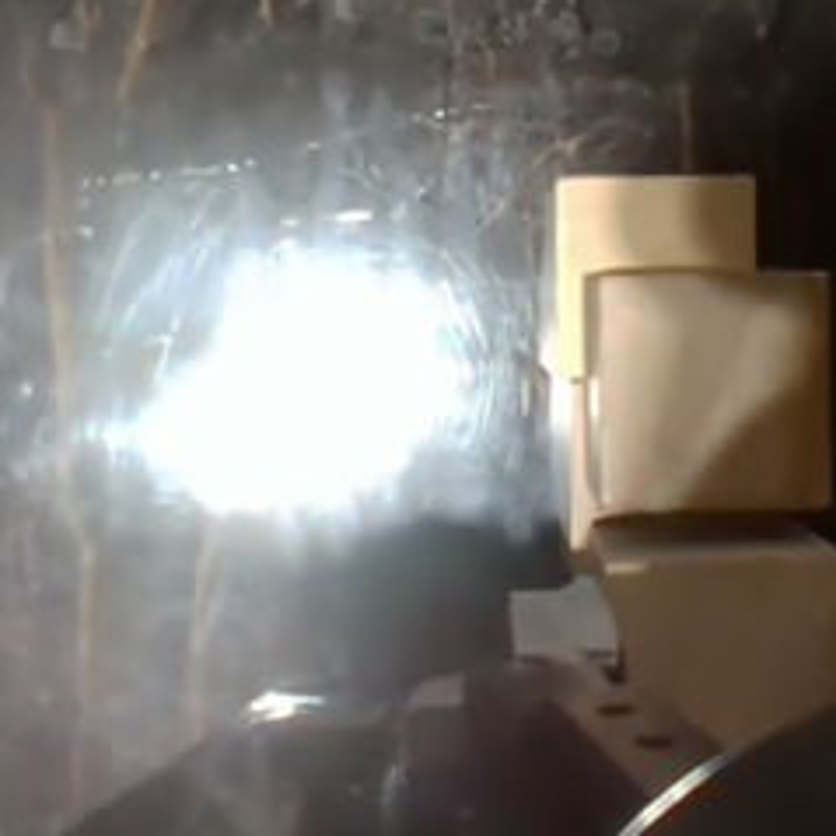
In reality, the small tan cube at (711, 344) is 30 mm wide.
